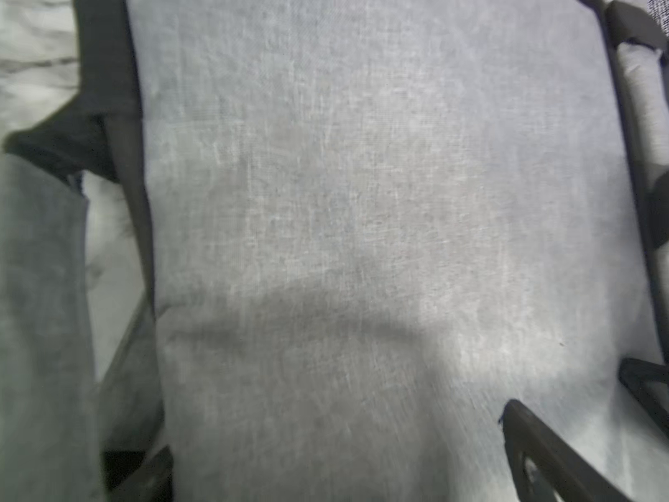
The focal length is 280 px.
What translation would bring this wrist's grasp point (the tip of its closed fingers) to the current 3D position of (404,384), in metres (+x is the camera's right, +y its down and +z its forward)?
(0.018, -0.004, 0.009)

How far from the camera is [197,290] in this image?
86mm

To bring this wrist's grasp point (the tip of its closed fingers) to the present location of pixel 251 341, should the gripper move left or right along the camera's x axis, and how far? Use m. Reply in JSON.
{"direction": "left", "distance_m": 0.034}

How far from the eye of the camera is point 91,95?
83 mm

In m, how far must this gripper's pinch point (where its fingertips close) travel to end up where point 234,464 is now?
0.039

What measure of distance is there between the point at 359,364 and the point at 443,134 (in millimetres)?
95

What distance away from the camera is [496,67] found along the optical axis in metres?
0.135

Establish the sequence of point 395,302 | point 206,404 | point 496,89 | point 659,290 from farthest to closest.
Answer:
point 659,290
point 496,89
point 395,302
point 206,404

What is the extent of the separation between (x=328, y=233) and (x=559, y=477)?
0.087 meters

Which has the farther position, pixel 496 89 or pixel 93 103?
pixel 496 89

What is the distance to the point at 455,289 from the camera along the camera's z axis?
113 millimetres

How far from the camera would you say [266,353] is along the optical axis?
0.297 ft

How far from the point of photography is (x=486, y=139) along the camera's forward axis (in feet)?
0.416

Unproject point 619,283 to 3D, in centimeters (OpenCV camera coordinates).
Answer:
(17.4, 1.9, 15.7)

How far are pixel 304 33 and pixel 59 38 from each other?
0.237 ft

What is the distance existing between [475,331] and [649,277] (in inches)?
6.14

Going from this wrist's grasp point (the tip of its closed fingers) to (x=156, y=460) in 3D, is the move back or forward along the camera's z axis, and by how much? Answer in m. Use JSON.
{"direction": "back", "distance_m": 0.024}

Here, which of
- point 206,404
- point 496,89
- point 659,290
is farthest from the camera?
point 659,290

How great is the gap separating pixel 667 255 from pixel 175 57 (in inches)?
10.87

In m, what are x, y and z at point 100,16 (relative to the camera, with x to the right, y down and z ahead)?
(-0.066, -0.063, 0.086)

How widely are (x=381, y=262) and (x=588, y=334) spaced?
132 millimetres

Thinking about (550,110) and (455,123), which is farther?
(550,110)

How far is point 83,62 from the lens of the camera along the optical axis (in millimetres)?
84

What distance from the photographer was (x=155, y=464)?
0.230ft

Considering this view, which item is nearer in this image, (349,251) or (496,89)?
(349,251)

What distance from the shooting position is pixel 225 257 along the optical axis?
88 mm

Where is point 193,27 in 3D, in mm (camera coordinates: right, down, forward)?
(-43, -64, 90)
